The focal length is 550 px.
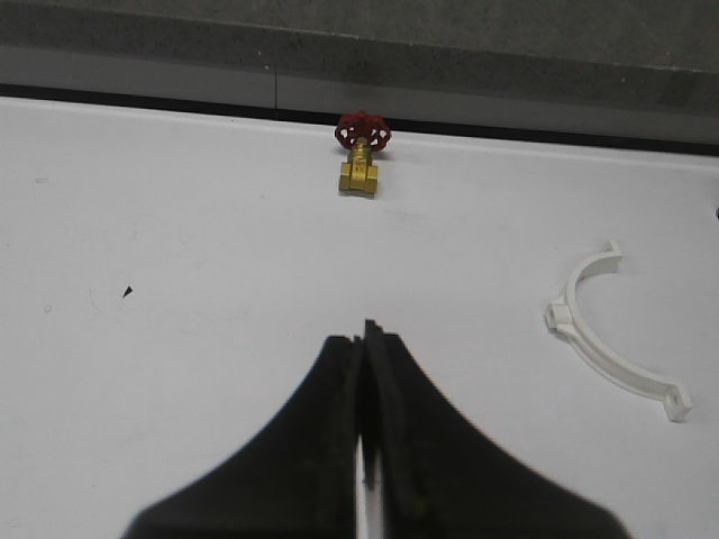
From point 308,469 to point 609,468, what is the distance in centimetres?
33.0

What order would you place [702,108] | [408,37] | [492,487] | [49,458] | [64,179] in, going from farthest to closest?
1. [702,108]
2. [408,37]
3. [64,179]
4. [49,458]
5. [492,487]

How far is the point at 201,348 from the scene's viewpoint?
371 mm

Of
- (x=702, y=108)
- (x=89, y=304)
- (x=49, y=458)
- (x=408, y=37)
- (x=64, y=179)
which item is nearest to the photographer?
(x=49, y=458)

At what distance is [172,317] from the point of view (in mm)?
387

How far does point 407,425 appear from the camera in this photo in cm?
8.1

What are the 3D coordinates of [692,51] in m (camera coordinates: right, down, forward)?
(0.319, -0.186, 0.534)

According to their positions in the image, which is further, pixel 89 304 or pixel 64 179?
pixel 64 179

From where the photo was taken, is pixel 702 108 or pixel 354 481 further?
pixel 702 108

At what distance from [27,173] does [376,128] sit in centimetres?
30.6

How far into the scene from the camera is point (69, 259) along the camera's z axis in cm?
41.4

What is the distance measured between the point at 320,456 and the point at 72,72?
571 millimetres

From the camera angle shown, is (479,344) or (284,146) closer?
(479,344)

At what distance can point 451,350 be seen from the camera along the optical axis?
0.39 metres

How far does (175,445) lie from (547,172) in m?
0.41

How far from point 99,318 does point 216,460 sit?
13.6 cm

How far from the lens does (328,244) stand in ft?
1.48

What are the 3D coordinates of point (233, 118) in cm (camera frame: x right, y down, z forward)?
(-13.0, -12.8, 56.2)

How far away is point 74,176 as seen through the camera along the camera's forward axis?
478 mm

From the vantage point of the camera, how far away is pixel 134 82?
0.54 m

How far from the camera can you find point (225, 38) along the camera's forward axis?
0.50 m

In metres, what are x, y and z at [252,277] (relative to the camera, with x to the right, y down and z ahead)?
(-0.082, 0.025, 0.418)

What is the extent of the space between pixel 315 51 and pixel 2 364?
0.35 metres
